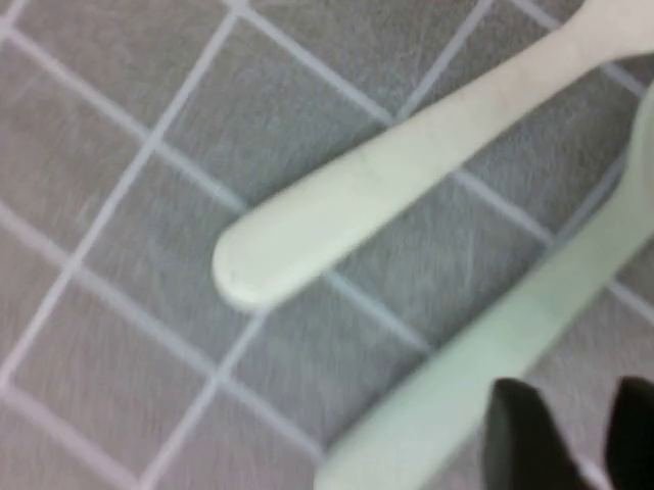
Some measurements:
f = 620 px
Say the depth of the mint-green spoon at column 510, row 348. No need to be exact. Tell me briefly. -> Close to 15 centimeters.
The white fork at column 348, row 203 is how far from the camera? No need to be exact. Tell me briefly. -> Somewhere near 15 centimeters.
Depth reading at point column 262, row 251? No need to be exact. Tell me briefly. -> It's about 16 centimeters away.
